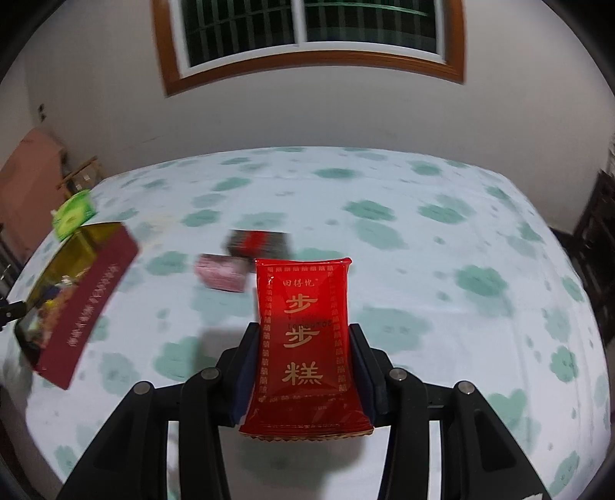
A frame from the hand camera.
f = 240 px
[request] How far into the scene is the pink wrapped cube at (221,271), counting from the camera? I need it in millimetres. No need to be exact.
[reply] Approx. 201 millimetres
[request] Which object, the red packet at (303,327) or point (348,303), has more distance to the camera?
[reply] Point (348,303)
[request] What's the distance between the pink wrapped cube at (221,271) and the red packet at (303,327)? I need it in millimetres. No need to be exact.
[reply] Approx. 116 millimetres
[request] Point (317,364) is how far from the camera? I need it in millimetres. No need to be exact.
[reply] Approx. 99 millimetres
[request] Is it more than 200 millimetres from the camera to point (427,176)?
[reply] Yes
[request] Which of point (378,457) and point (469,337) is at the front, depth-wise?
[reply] Point (378,457)
